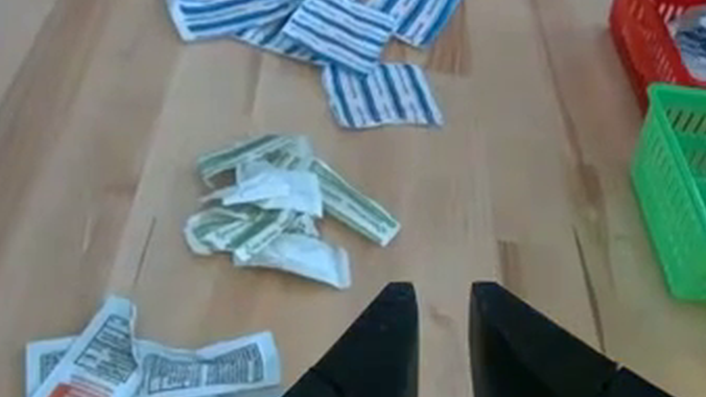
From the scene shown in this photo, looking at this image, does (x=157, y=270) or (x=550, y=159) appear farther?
(x=550, y=159)

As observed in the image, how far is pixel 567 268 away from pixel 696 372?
76 millimetres

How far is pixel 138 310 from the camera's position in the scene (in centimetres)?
28.7

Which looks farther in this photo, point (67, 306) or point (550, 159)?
point (550, 159)

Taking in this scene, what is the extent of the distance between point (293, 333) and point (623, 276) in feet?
0.56

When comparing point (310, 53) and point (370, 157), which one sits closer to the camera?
point (370, 157)

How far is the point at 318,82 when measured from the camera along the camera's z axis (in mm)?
397

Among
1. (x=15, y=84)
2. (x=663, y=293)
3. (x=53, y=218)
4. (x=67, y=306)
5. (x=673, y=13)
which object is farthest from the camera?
(x=673, y=13)

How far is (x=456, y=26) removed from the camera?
1.499ft

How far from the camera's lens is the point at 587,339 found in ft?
1.01

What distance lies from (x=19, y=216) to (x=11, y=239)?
13mm

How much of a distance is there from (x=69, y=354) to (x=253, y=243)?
3.28 inches

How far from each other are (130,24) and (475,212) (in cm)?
22.9

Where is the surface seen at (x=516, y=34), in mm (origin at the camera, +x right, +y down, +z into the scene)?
(114, -113, 463)

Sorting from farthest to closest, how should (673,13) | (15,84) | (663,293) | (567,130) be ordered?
(673,13) → (567,130) → (15,84) → (663,293)

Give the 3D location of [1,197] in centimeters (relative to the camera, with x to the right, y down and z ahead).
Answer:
(-15.7, 0.0, 31.4)

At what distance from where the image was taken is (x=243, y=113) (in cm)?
37.1

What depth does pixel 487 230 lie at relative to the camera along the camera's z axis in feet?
1.13

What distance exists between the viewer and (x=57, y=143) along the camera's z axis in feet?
1.11

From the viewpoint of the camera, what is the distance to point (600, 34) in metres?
0.48

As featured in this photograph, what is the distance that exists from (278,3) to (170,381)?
0.26 m

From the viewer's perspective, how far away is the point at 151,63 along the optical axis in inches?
15.21

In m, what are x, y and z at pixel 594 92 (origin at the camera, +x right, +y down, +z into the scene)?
(0.158, -0.069, 0.434)
